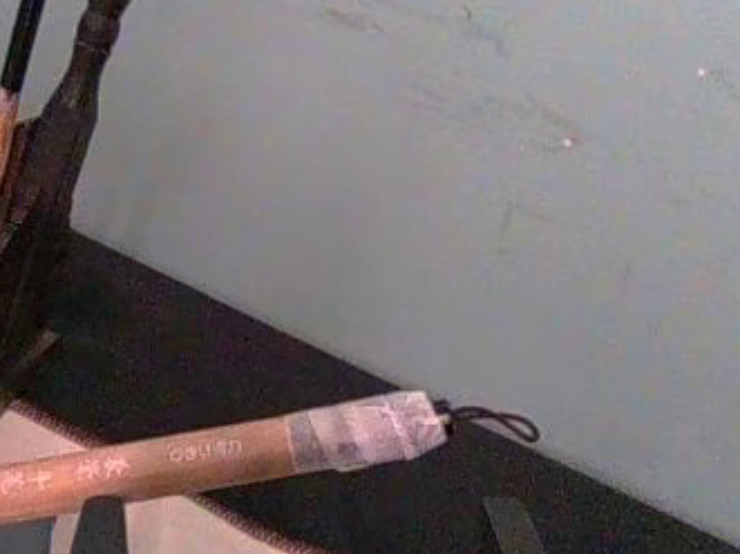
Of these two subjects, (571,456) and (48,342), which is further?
(571,456)

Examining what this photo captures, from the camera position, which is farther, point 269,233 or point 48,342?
point 269,233

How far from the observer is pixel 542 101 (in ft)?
1.366

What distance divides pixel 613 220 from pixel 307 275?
0.155m

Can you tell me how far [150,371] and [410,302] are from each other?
14.2cm

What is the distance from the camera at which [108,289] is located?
0.438 meters

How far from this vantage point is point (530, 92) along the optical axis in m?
0.416

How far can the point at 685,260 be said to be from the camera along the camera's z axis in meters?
0.435

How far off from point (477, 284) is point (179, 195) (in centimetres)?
16.2

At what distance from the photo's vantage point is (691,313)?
444 mm

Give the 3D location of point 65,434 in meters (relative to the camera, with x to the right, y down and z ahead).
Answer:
(-0.119, 0.062, 0.334)

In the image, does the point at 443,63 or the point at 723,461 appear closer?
the point at 443,63

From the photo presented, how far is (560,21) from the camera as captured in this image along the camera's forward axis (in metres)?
0.401

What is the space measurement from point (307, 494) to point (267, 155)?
17.3cm

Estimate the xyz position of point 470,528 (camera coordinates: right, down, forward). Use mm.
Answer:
(43, 110, 397)

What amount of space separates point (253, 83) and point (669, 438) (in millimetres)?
278

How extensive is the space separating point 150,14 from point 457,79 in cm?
15.5

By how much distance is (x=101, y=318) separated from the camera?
1.358 ft

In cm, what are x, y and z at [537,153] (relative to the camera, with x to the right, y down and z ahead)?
(7.8, -5.9, 42.6)

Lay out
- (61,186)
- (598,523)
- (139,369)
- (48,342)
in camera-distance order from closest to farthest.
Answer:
(61,186) → (48,342) → (139,369) → (598,523)

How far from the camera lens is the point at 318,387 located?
17.41 inches

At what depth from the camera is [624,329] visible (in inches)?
17.83

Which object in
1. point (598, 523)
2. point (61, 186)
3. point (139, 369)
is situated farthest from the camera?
point (598, 523)
